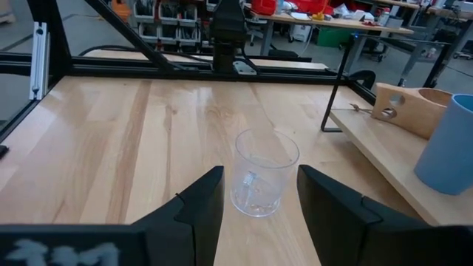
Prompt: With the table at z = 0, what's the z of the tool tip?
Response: 6.5 in

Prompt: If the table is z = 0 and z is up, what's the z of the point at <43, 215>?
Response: 0.0 in

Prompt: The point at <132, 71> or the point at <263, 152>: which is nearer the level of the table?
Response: the point at <132, 71>

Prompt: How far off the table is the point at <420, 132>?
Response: 2.1 in

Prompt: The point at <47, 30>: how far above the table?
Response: 3.8 in

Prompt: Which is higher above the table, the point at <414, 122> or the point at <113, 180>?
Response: the point at <414, 122>

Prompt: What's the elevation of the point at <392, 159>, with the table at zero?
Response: 1.7 in

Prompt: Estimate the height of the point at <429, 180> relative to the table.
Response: 2.1 in

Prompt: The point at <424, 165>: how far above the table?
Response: 2.5 in

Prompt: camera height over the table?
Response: 9.5 in

